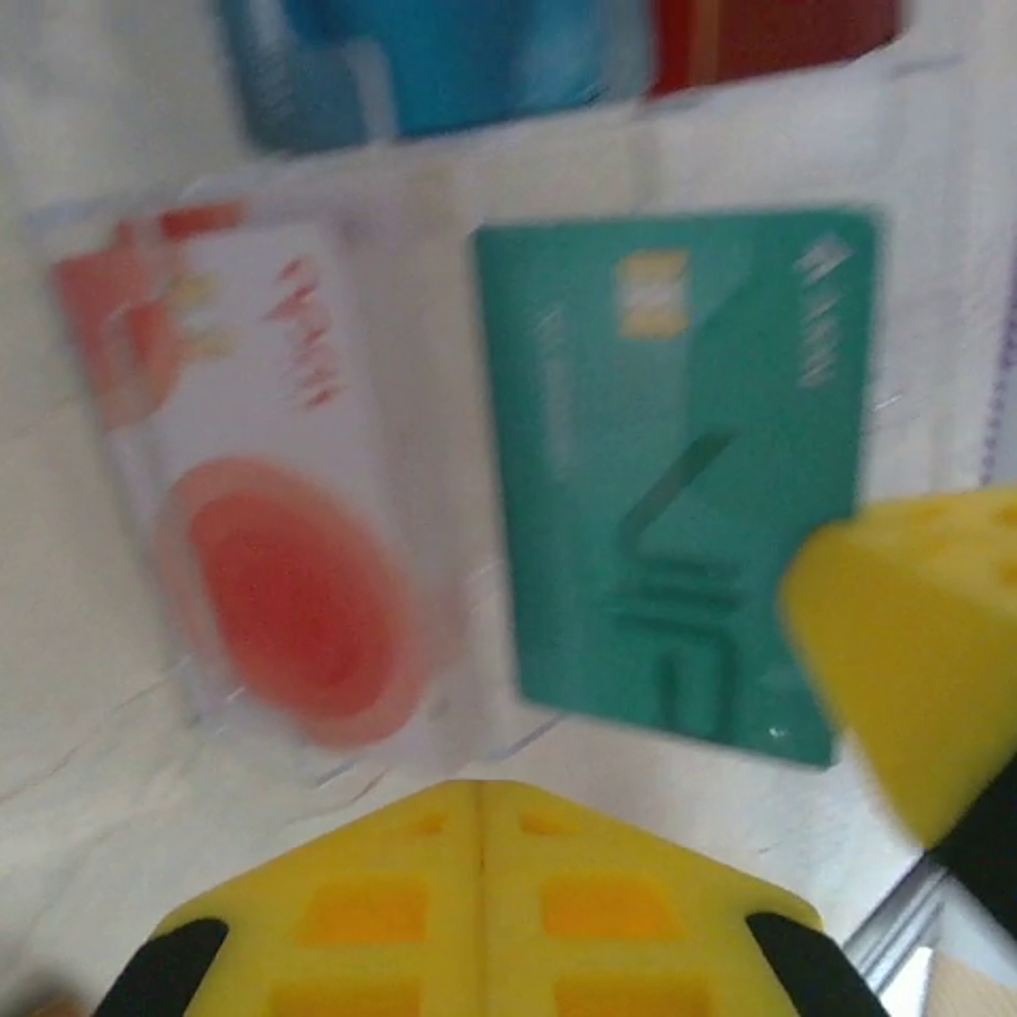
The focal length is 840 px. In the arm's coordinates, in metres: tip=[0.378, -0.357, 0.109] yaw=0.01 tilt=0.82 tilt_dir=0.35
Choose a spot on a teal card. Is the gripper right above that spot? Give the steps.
Teal card: at (679, 551)
Going straight down, the gripper lands at: (146, 638)
Offset right in the picture ≈ 0.050 m
Offset up in the picture ≈ 0.021 m
Picture right, in the arm's axes = (cos(yaw), sin(yaw)) = (cos(0.01), sin(0.01)) = (1.000, 0.010)
Picture up, in the arm's axes = (-sin(yaw), cos(yaw)) = (-0.010, 1.000)
Move = offset right × picture right + offset up × picture up = 0.050 × (1.000, 0.010) + 0.021 × (-0.010, 1.000) = (0.050, 0.022) m
Target = tip + move = (0.378, -0.357) + (0.050, 0.022) = (0.428, -0.335) m
Length of the move = √(0.050² + 0.022²) = 0.055 m
Lined up (within 0.02 m)? 0.055 ≥ 0.02, so no
